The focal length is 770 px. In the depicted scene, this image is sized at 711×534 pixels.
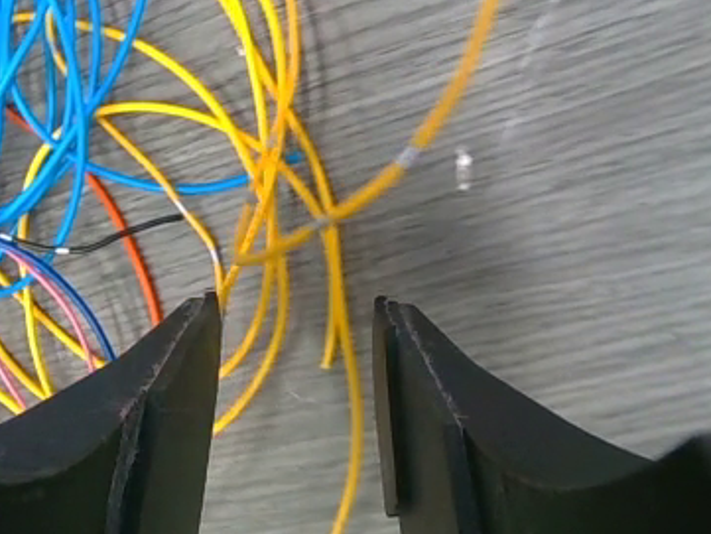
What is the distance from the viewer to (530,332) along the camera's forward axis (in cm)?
15.7

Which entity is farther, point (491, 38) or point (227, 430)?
point (227, 430)

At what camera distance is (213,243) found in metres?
0.172

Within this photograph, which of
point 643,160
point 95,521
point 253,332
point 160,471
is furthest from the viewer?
point 253,332

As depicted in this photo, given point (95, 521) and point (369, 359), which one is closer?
point (95, 521)

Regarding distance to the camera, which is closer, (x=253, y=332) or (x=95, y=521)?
(x=95, y=521)

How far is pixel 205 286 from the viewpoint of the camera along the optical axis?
174mm

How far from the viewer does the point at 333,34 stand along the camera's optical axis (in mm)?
159

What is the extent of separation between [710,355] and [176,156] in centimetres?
11.7

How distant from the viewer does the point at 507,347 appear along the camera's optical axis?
0.158 metres

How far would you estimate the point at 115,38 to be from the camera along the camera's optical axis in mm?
170

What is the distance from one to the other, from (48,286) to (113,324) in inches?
0.70

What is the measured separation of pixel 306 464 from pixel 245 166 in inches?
2.65

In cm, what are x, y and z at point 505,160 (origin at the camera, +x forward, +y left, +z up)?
(15.4, -2.9, 2.1)

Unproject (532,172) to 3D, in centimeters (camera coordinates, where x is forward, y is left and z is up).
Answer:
(15.3, -3.5, 1.9)

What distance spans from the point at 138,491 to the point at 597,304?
0.331 ft

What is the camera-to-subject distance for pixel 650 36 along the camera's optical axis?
14.4 cm

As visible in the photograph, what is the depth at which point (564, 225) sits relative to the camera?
15.2cm

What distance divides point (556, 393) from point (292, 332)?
0.185ft

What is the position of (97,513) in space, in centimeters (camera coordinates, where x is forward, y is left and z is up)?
(6.7, 2.3, -2.2)

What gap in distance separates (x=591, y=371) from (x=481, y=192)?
0.041 meters

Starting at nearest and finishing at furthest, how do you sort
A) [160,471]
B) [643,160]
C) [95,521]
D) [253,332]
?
1. [95,521]
2. [160,471]
3. [643,160]
4. [253,332]

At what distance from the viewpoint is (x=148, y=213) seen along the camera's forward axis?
0.175m
